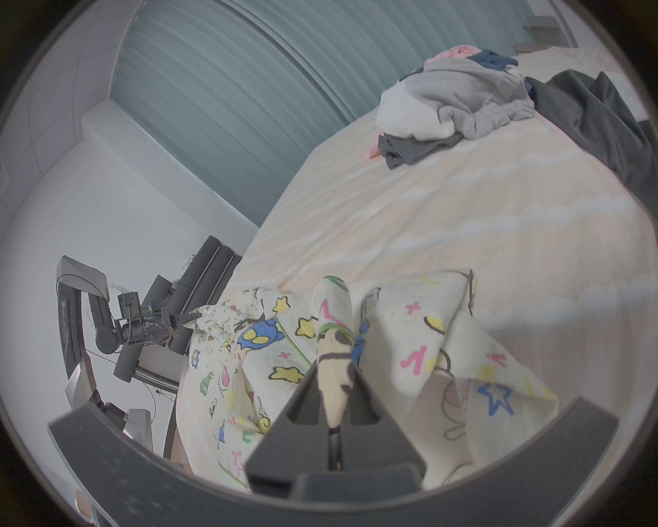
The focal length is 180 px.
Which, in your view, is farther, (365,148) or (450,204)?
(365,148)

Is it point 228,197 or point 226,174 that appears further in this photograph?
point 228,197

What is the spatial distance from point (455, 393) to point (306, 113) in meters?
1.549

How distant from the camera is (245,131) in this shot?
1209mm

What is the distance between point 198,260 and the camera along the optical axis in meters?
1.561

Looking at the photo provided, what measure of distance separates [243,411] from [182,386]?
370 millimetres

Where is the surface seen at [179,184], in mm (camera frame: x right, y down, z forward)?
(-1611, -853, 1466)

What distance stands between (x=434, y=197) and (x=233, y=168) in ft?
6.340

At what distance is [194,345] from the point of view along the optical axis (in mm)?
350

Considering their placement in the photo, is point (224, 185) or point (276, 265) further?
point (224, 185)

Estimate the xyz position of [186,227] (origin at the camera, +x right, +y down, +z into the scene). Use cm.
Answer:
(-151.0, -38.3, 156.6)

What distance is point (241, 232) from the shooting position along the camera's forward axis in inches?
78.45

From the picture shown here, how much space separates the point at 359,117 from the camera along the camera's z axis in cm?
101.0

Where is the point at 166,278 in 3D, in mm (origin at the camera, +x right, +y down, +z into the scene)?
(-1649, 149, 1413)

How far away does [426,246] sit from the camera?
0.473 feet

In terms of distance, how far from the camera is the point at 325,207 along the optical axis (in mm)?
342

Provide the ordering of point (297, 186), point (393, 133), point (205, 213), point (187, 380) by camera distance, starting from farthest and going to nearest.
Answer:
point (205, 213)
point (297, 186)
point (187, 380)
point (393, 133)

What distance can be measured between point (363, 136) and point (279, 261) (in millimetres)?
503

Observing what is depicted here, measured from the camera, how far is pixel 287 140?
1264 millimetres

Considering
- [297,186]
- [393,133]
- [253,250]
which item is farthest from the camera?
[297,186]

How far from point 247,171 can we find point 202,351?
1735mm

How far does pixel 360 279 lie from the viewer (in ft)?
0.567

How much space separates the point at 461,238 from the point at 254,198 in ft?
6.739
